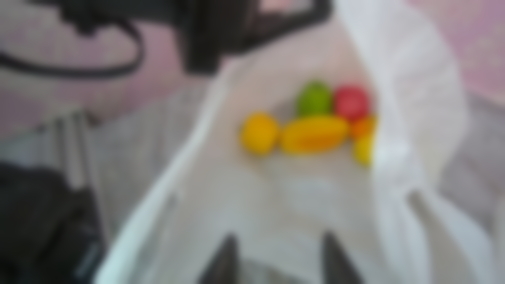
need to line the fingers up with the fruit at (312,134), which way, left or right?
Easy: right.

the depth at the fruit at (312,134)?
That's 370 mm.

